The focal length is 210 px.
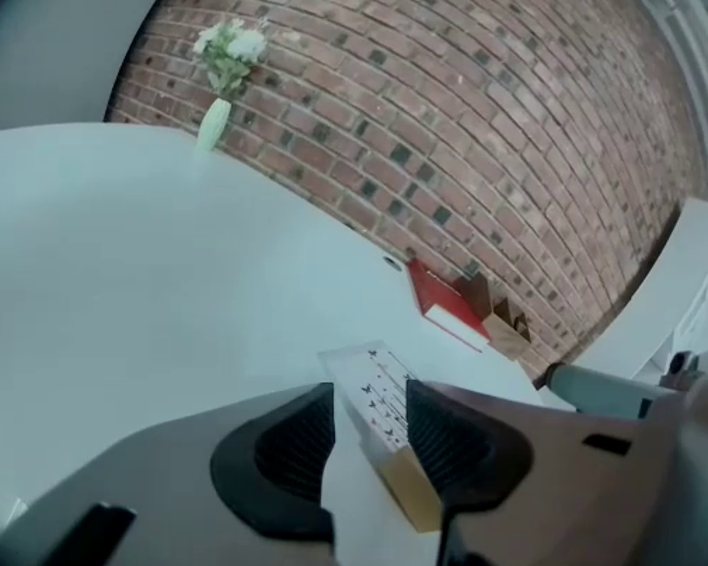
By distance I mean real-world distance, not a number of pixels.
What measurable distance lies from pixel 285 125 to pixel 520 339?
79.6 centimetres

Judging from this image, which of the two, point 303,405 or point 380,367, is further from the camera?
point 380,367

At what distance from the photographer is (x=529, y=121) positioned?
0.367m

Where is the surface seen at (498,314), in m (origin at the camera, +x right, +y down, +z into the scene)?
(0.387, 0.085, 0.493)

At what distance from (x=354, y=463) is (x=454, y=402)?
9.1cm

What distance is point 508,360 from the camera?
44.8 cm

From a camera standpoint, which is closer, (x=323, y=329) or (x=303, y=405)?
(x=303, y=405)

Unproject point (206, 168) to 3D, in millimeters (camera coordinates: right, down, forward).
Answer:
(-279, -214, 330)

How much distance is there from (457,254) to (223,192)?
1.855 feet

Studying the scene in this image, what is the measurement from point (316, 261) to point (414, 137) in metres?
0.397

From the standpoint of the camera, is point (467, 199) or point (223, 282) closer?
point (223, 282)

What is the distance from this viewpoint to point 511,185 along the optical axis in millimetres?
452

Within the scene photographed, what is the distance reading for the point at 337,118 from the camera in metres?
0.430

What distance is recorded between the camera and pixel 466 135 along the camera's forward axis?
41.5cm

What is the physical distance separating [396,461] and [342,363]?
0.287 ft

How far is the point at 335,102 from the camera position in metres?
0.414

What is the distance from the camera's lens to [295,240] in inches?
12.17

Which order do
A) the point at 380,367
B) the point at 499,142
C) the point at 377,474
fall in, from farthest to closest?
the point at 499,142 → the point at 380,367 → the point at 377,474

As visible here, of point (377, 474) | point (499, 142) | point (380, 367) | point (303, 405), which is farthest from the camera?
point (499, 142)

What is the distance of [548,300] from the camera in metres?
0.590

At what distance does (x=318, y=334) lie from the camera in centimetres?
18.9

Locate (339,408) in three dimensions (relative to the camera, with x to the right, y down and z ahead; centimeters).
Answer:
(-1.1, 9.1, 13.9)

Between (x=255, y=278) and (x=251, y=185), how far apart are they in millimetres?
292
